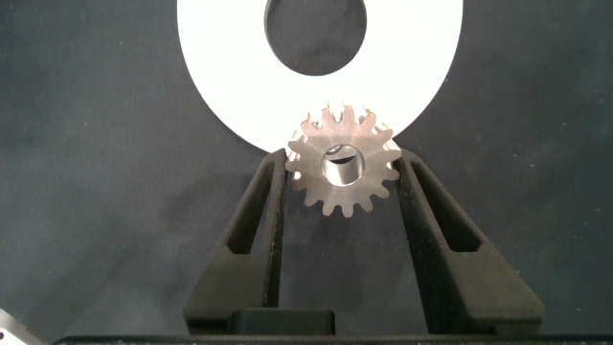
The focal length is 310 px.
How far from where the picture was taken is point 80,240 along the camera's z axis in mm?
201

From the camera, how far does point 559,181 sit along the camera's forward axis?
0.165 meters

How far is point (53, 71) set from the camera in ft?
0.572

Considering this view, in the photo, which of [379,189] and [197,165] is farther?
[197,165]

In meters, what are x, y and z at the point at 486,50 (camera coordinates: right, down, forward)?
(0.087, -0.061, 0.153)

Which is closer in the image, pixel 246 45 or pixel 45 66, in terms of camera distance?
pixel 246 45

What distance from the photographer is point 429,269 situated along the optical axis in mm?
84

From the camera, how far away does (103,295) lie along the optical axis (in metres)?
0.210

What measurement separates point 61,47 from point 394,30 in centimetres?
17.8

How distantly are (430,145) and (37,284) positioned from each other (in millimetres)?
271

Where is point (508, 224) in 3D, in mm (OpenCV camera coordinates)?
(111, 29, 174)

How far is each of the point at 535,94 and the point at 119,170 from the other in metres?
0.234

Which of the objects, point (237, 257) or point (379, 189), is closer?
point (237, 257)

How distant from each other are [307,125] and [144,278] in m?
0.171

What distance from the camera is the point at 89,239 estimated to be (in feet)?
0.656

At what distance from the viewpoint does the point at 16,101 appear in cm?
18.1

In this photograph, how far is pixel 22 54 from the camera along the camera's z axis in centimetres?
17.3

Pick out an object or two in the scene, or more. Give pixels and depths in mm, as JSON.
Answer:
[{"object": "disc", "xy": [212, 57], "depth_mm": 155}]
